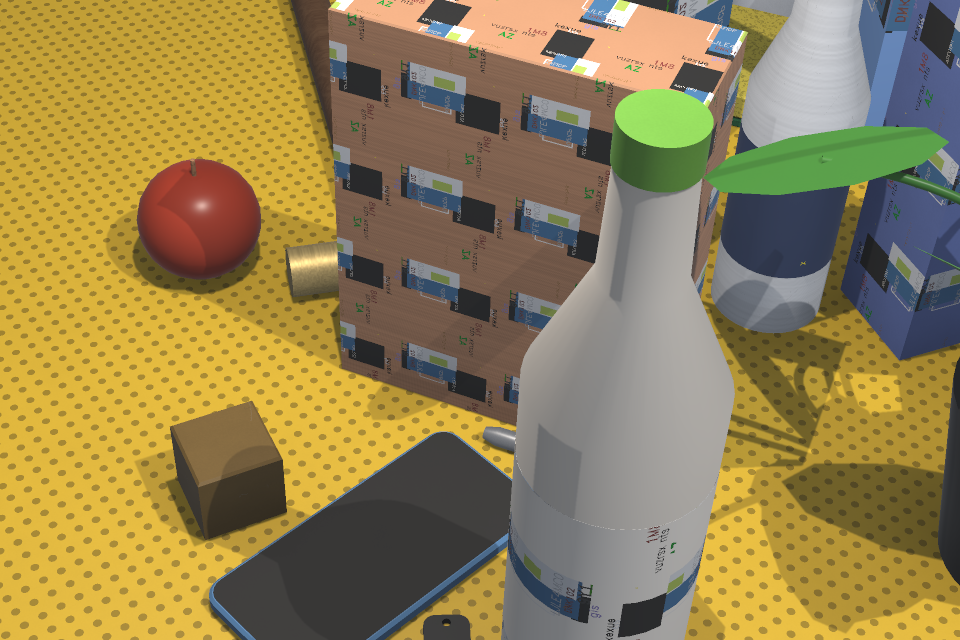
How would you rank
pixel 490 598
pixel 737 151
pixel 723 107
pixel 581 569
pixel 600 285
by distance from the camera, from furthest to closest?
1. pixel 737 151
2. pixel 490 598
3. pixel 723 107
4. pixel 581 569
5. pixel 600 285

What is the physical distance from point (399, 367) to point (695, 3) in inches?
10.10

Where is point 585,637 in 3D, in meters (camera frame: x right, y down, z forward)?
(0.040, 0.121, 0.600)

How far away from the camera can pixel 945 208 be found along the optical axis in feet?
2.498

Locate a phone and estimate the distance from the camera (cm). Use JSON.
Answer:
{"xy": [374, 550], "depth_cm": 72.1}

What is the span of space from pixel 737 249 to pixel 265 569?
297mm

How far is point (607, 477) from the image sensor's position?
1.758 feet

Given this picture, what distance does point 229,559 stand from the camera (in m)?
0.725

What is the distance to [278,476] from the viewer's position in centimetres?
72.5

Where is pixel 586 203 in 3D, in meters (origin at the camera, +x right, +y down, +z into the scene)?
(0.046, -0.050, 0.678)

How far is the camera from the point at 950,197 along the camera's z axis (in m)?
0.612

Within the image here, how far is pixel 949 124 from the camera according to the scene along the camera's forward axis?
742 millimetres

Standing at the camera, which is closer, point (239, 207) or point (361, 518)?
point (361, 518)

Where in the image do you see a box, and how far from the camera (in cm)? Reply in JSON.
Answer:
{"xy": [491, 171], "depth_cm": 68.8}

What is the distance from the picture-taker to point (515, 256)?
2.345ft

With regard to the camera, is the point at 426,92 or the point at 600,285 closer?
the point at 600,285

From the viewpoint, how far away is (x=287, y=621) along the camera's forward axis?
69.1 centimetres

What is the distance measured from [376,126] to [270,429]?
0.175 meters

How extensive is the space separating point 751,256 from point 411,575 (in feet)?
0.821
